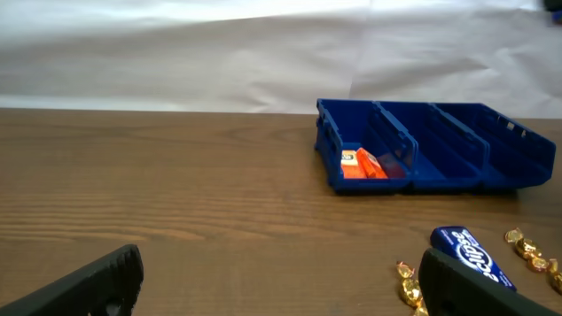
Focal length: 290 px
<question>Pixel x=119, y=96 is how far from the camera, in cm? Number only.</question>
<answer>59.5</answer>
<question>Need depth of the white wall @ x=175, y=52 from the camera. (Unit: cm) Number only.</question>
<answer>55.5</answer>
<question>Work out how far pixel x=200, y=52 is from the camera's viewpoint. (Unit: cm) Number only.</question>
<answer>55.6</answer>
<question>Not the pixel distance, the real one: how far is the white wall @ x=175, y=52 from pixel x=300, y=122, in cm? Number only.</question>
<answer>28.2</answer>
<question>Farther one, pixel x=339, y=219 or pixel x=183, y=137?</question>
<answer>pixel x=183, y=137</answer>
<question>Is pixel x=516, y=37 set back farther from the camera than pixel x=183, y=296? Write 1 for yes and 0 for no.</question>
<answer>1</answer>
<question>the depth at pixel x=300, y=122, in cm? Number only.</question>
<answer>60.0</answer>
